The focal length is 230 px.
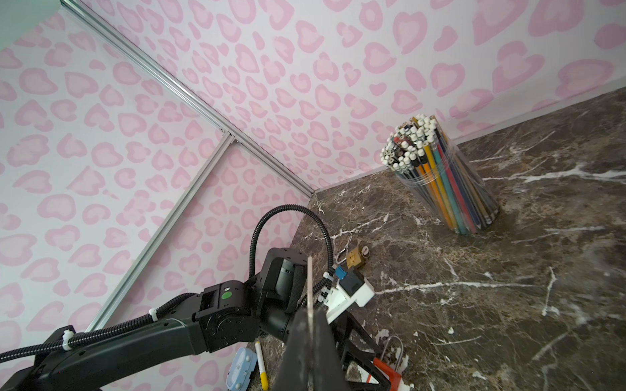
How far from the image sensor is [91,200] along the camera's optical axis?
61.9cm

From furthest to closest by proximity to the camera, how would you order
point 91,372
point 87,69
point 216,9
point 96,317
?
point 87,69, point 96,317, point 216,9, point 91,372

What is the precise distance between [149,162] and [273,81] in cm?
46.6

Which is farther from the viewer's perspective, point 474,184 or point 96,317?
point 96,317

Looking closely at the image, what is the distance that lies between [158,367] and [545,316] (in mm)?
874

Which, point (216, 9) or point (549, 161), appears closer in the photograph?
point (549, 161)

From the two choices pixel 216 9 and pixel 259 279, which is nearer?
pixel 259 279

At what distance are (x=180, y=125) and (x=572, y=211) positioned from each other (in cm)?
95.5

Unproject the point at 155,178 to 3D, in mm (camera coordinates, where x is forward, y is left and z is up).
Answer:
(711, 503, 51)

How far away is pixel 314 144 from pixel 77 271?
0.736m

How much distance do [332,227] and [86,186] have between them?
2.327 ft

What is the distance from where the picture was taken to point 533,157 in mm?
358

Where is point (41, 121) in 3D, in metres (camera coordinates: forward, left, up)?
(0.589, 0.728, 0.186)

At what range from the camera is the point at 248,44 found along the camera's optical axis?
1.817 feet

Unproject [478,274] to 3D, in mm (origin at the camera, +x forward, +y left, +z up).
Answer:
(331, -239, -106)

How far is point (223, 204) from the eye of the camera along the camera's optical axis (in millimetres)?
812

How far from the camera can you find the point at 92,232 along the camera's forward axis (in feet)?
2.003

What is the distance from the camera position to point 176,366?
663 mm

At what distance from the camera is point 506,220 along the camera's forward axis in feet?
1.114

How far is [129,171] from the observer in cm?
67.6

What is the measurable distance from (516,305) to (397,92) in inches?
15.90

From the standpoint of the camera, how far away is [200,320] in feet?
0.947

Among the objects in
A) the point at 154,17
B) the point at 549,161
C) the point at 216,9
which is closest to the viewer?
the point at 549,161
